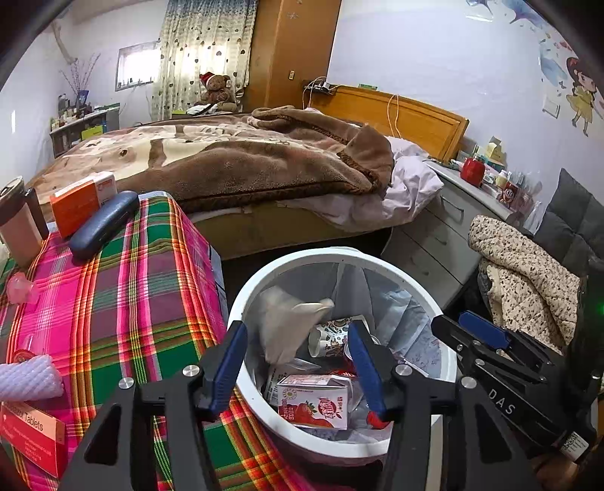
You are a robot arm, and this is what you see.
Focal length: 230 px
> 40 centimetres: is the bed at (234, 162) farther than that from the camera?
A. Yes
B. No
A. Yes
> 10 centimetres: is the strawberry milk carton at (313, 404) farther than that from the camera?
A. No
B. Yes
B. Yes
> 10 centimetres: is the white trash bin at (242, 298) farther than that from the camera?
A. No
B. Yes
B. Yes
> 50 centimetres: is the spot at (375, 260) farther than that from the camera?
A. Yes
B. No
B. No
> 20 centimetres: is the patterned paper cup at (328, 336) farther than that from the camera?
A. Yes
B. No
A. Yes
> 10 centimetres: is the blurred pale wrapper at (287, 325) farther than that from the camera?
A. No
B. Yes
B. Yes
